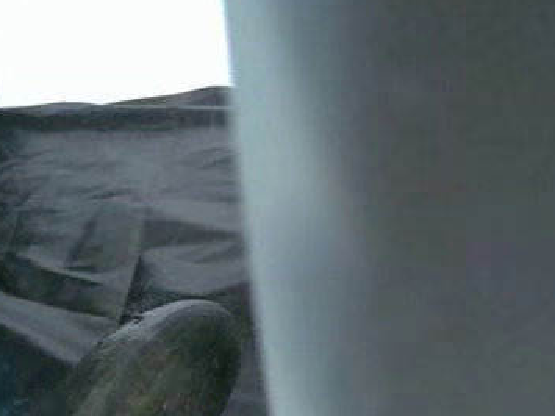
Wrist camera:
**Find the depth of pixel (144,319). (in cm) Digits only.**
8.7

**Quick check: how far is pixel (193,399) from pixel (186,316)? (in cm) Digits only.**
1.6

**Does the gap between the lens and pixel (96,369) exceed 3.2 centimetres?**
Yes.

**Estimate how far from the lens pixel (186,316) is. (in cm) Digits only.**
9.3

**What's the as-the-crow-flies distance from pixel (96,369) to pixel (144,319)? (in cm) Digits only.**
1.3

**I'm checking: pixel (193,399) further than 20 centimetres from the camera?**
No.

